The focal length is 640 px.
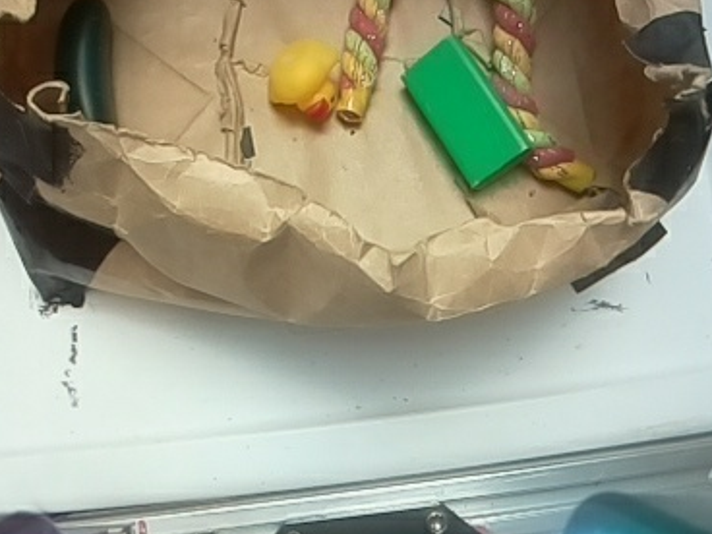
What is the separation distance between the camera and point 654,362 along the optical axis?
0.949 ft

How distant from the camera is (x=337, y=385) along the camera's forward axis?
27.8 cm

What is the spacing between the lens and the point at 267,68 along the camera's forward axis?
29.8 cm

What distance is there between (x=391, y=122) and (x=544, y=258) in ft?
0.45

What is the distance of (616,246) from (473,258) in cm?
4.2

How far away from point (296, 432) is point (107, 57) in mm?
189

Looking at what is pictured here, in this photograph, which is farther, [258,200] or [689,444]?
[689,444]

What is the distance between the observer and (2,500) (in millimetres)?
259

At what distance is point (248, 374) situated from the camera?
27.6 centimetres

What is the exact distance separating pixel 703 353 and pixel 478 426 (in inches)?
4.24

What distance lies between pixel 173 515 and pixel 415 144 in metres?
0.20

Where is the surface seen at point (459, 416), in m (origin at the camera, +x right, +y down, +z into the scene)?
(0.046, 0.065, 0.279)

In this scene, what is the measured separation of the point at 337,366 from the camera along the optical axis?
0.28 metres

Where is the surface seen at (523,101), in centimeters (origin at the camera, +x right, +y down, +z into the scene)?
(7.3, -7.2, 28.9)

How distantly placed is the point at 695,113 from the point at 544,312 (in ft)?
0.40

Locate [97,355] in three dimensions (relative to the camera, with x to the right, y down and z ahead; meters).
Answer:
(-0.114, 0.038, 0.273)

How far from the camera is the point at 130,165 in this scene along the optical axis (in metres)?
0.18

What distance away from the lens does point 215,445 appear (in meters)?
0.27

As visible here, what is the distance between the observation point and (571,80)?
30.3 cm
